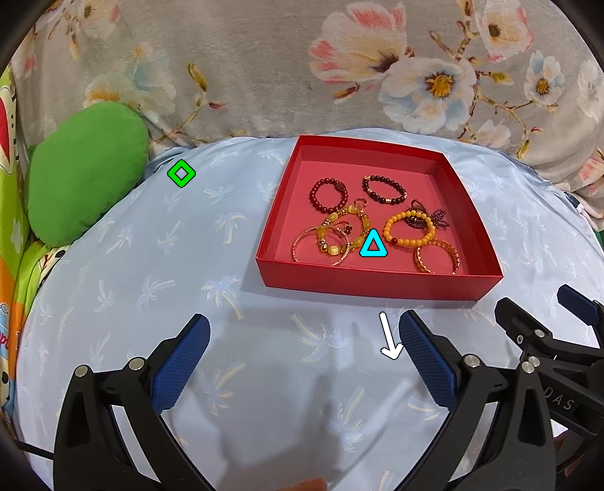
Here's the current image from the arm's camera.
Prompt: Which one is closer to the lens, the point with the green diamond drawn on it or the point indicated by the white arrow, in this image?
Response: The point indicated by the white arrow is nearer.

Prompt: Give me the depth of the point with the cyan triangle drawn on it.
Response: The camera is 262 mm from the point with the cyan triangle drawn on it.

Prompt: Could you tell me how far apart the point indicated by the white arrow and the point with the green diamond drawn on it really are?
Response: ~411 mm

